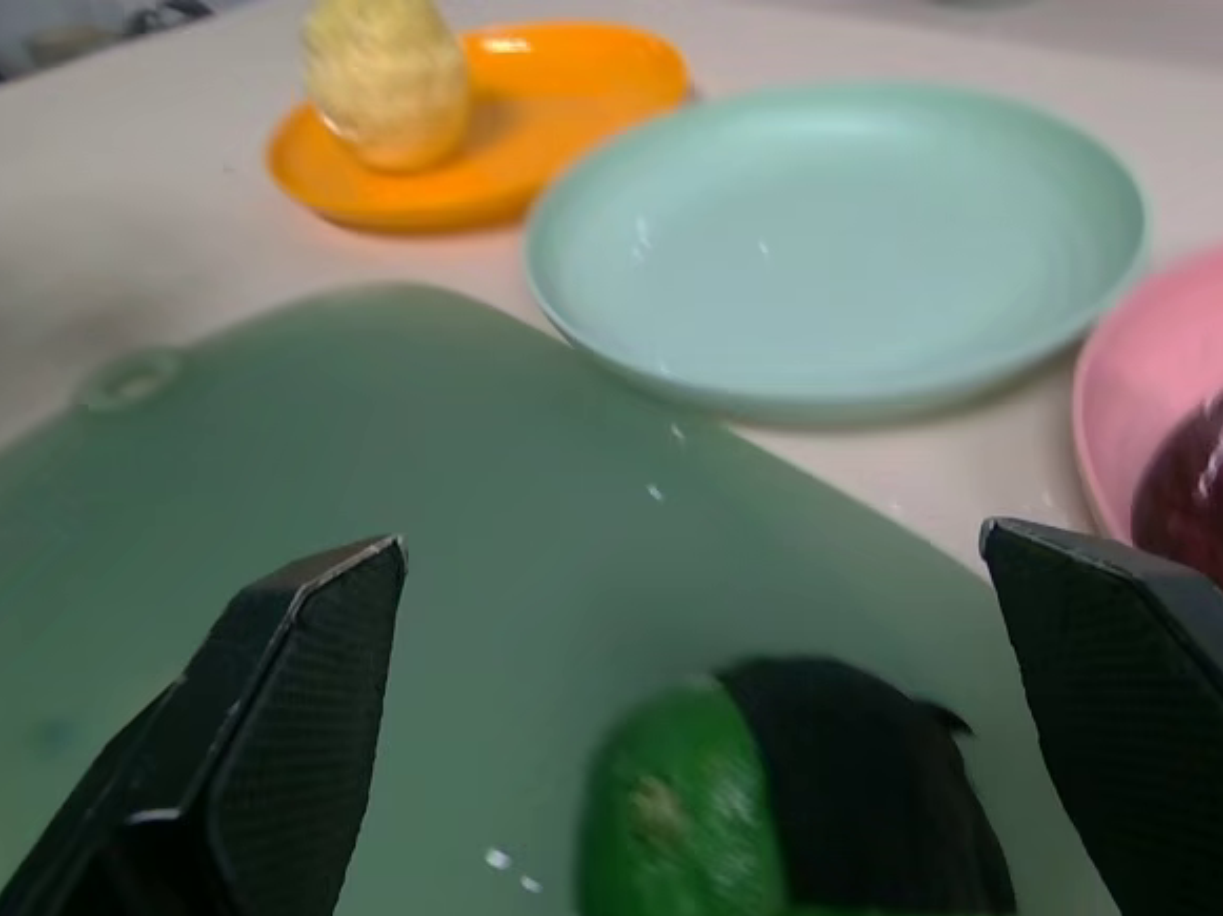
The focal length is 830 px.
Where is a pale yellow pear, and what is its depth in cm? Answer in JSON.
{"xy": [386, 68], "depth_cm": 34.2}
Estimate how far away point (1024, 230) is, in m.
0.267
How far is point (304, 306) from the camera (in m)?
0.318
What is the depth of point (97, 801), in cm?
5.7
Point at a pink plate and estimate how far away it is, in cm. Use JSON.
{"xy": [1209, 327], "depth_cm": 22.3}
